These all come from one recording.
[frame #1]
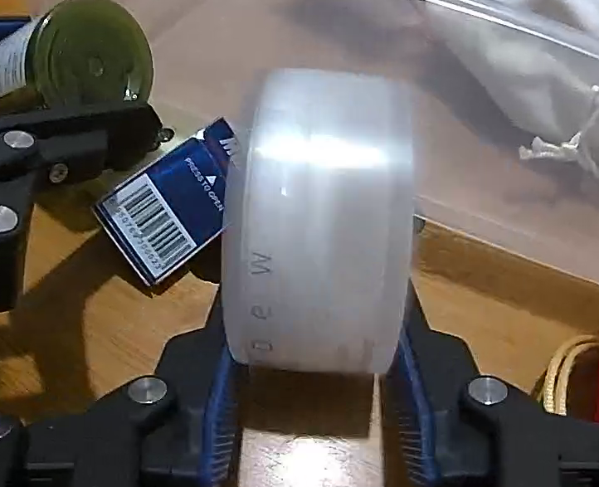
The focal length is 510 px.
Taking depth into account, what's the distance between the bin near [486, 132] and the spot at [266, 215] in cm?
6.8 centimetres or so.
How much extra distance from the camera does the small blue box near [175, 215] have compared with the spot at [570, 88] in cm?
My estimate is 3.6 centimetres.
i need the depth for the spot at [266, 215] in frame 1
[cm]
Around 8.3 centimetres.
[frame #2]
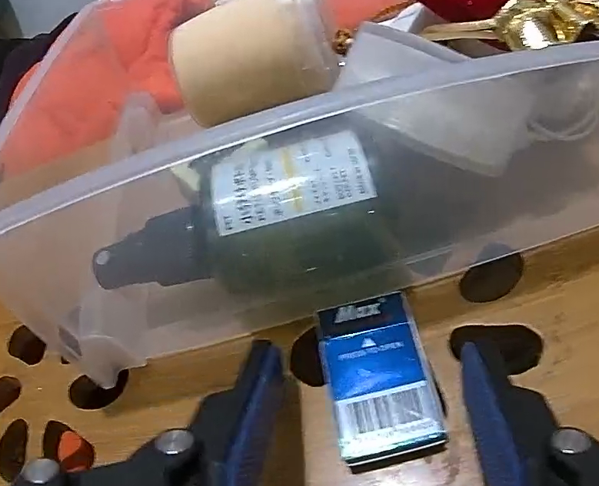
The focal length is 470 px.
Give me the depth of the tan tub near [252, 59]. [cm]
17.4 centimetres or so.
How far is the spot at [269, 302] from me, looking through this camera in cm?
Close to 13.6 centimetres.
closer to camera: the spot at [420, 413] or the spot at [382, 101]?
Closer: the spot at [382, 101]
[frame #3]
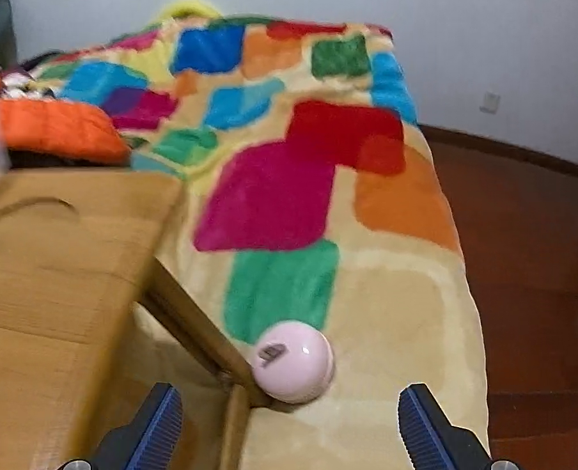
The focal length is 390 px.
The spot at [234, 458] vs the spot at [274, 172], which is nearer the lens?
That's the spot at [234, 458].
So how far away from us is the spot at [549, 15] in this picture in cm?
Estimated at 122.7 centimetres.
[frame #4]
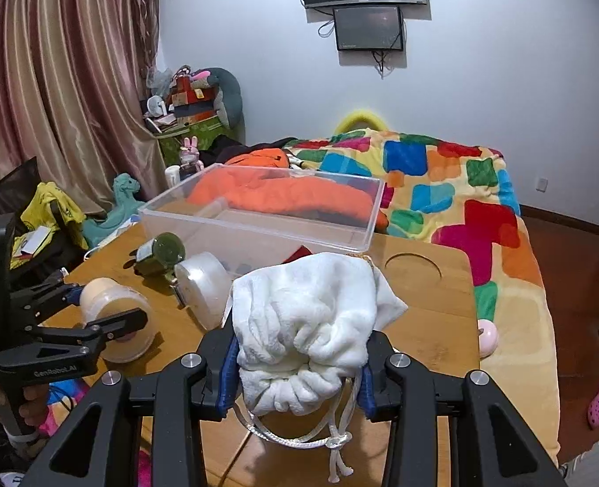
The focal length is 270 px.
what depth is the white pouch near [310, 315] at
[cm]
About 8.4 centimetres from the camera.
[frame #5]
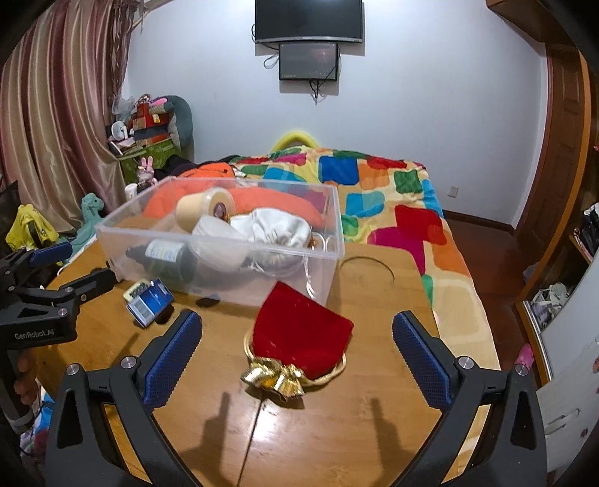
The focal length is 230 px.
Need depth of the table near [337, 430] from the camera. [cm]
Estimated at 12.4 centimetres.
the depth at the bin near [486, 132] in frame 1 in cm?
12.0 centimetres or so.
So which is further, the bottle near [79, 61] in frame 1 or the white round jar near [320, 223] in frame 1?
the bottle
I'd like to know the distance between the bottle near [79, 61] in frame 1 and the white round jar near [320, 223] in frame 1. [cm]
The distance is about 8.7 centimetres.
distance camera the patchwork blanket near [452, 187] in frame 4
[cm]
Close to 64.9 centimetres.
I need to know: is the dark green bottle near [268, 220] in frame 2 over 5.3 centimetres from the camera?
Yes.
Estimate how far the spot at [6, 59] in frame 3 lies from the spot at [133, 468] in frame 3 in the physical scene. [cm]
Just about 210.2 centimetres.
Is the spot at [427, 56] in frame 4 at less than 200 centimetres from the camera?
Yes.
